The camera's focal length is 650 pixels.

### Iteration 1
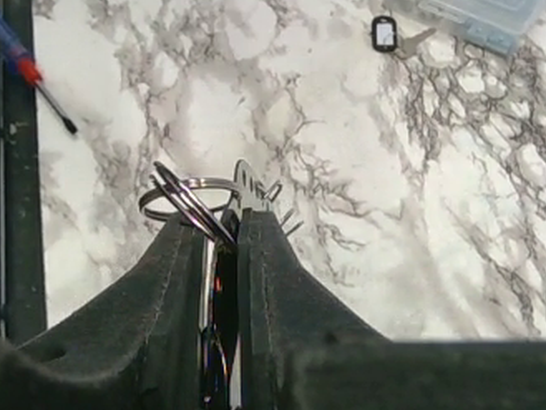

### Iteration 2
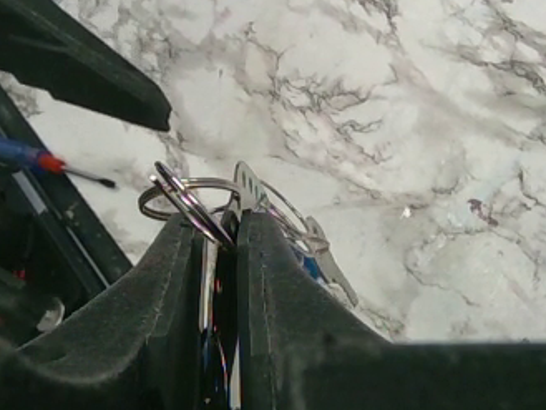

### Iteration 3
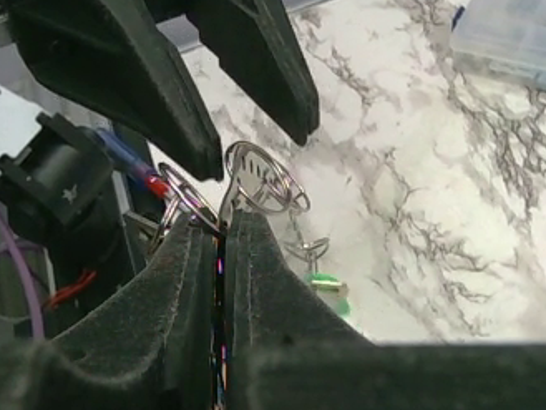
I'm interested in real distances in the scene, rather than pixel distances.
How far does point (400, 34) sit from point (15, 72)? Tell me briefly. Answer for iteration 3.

I get 46.1cm.

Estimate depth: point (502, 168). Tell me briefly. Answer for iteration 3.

It's about 58.4cm away.

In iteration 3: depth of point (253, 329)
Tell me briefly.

It's about 8.2cm away.

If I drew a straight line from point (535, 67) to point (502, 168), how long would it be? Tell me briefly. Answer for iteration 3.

About 11.0cm.

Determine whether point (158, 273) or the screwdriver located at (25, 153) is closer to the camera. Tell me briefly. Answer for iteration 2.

Point (158, 273) is closer to the camera.

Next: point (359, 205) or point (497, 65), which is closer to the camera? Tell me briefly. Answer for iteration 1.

Point (359, 205) is closer.

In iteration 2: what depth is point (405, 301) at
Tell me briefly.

Estimated at 43.4cm.

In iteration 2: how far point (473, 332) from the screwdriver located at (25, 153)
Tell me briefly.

That's roughly 43.6cm.

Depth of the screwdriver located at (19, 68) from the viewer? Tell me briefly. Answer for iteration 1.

Somewhere near 54.1cm.

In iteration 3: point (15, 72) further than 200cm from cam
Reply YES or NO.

NO

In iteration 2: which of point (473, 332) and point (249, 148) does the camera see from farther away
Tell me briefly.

The farther one is point (249, 148).

